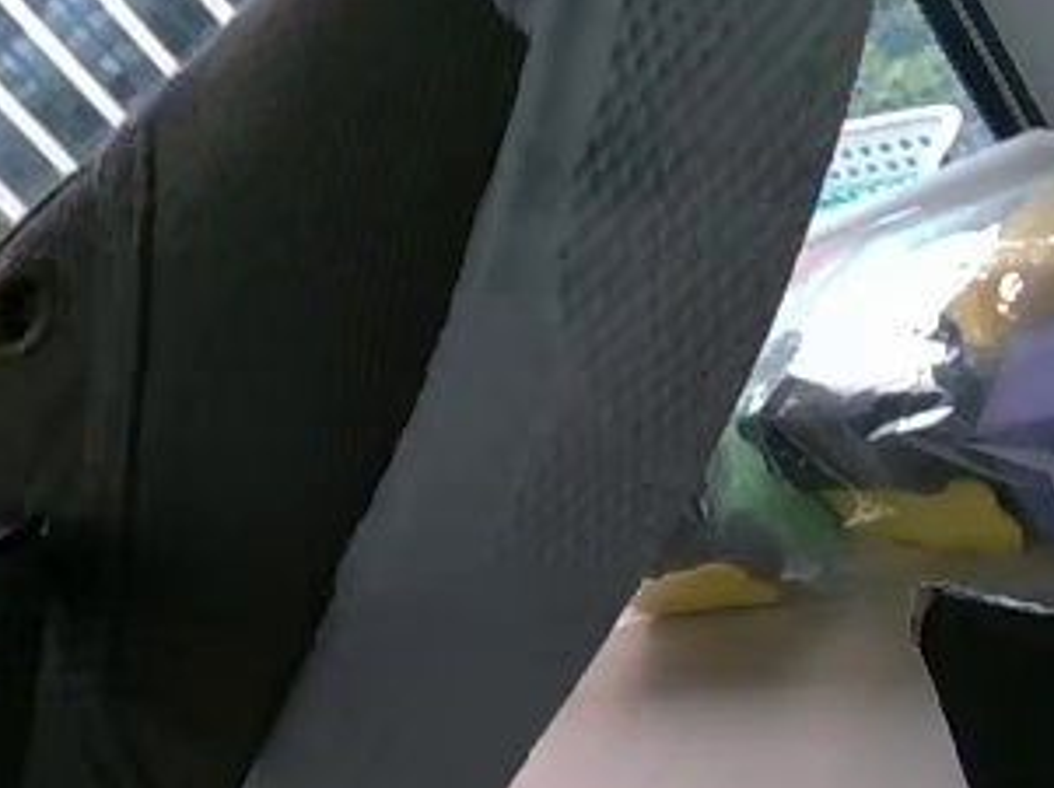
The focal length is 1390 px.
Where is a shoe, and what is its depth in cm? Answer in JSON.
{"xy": [530, 250], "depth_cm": 9.0}
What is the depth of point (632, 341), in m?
0.09
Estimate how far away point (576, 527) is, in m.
0.10
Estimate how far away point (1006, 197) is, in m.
0.47
